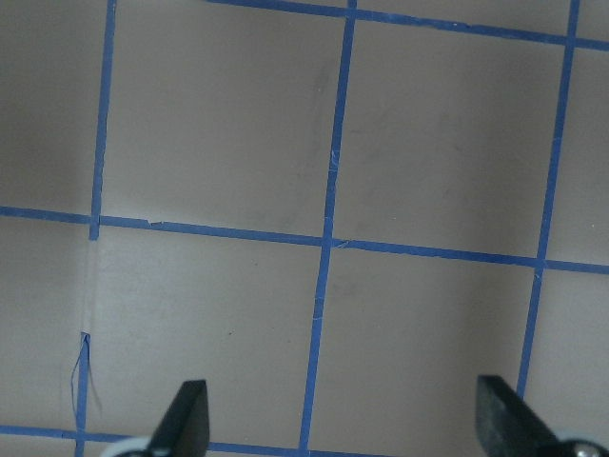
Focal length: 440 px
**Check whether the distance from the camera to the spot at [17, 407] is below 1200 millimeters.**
Yes

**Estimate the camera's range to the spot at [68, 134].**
Around 457 millimeters

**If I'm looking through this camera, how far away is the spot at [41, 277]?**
Around 469 millimeters

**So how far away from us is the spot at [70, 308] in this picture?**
Around 473 millimeters

